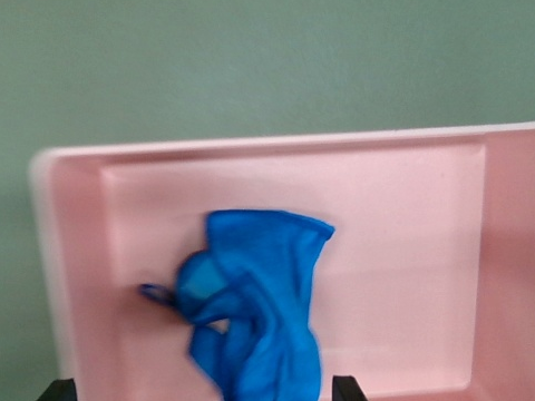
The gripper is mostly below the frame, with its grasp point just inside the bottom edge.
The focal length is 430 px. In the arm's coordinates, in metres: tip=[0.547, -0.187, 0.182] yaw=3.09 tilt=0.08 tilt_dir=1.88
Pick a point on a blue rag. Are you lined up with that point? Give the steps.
Blue rag: pixel (259, 315)
Where the gripper would land: (210, 264)
Gap right in the picture ≈ 0.036 m
Gap up in the picture ≈ -0.037 m
Picture right, in the arm's axes = (cos(yaw), sin(yaw)) = (cos(3.09), sin(3.09)) = (-0.999, 0.052)
Picture up, in the arm's axes = (-sin(yaw), cos(yaw)) = (-0.052, -0.999)
Move = gap right · picture right + gap up · picture up = 0.036 · (-0.999, 0.052) + (-0.037) · (-0.052, -0.999) = (-0.034, 0.039) m
Goal = tip + move = (0.547, -0.187) + (-0.034, 0.039) = (0.513, -0.148) m
Distance to move = √((-0.034)² + 0.039²) = 0.052 m
Lined up (within 0.02 m)? 0.052 ≥ 0.02, so no
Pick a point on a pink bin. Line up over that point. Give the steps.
Pink bin: pixel (409, 182)
Where the gripper would land: (210, 264)
Gap right in the picture ≈ 0.158 m
Gap up in the picture ≈ 0.059 m
Picture right, in the arm's axes = (cos(yaw), sin(yaw)) = (cos(3.09), sin(3.09)) = (-0.999, 0.052)
Picture up, in the arm's axes = (-sin(yaw), cos(yaw)) = (-0.052, -0.999)
Move = gap right · picture right + gap up · picture up = 0.158 · (-0.999, 0.052) + 0.059 · (-0.052, -0.999) = (-0.161, -0.051) m
Goal = tip + move = (0.547, -0.187) + (-0.161, -0.051) = (0.386, -0.238) m
Distance to move = √((-0.161)² + (-0.051)²) = 0.169 m
Lined up to begin with (within 0.02 m)? 0.169 ≥ 0.02, so no
